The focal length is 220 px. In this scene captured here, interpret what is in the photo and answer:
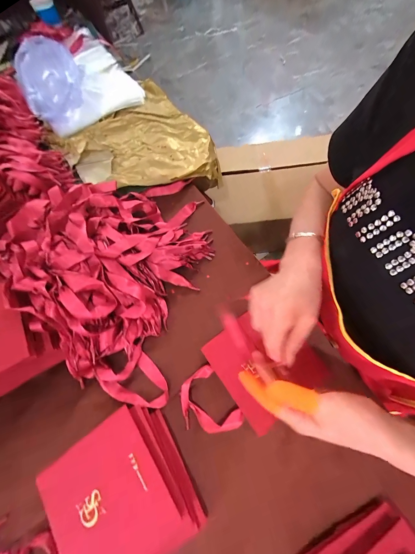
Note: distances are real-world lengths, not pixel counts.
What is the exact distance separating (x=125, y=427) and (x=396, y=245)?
360 mm

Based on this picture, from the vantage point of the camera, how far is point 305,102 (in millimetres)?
1411

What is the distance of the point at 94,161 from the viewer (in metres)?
0.521

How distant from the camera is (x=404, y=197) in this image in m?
0.174

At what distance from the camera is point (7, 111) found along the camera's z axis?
0.471 meters

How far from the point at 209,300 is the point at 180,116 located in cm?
50.4

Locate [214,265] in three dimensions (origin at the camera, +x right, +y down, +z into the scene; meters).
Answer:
(0.012, -0.022, 0.418)

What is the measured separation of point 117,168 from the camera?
0.524 metres

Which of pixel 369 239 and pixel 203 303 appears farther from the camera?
pixel 203 303

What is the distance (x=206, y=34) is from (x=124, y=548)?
2730 millimetres

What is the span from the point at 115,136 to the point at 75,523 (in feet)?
2.334

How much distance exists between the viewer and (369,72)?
1.460 metres

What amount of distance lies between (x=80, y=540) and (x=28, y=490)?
0.117 meters

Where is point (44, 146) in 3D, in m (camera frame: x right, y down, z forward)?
(-0.399, -0.319, 0.545)

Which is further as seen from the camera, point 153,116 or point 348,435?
point 153,116

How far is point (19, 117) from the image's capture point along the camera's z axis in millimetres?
496

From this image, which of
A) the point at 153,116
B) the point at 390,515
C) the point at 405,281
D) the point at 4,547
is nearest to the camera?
the point at 405,281

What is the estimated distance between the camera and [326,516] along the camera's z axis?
0.277 metres

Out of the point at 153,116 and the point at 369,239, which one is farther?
the point at 153,116

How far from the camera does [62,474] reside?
27.7cm

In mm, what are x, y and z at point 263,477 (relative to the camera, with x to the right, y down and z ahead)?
(84, 301, 334)

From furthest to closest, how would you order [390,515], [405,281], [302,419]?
[390,515] → [302,419] → [405,281]

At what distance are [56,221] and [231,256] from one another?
1.045 feet
